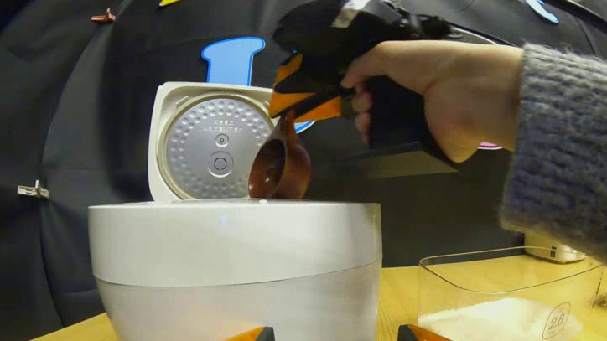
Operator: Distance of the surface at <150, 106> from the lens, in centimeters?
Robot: 59.5
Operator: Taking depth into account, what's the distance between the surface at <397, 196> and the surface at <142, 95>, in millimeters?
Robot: 717
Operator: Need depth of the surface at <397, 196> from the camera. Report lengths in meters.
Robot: 0.589
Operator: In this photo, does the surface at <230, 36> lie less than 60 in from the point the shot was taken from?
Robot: Yes.
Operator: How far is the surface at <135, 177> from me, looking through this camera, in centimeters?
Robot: 60.6
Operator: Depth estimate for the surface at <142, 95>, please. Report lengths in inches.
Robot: 23.5
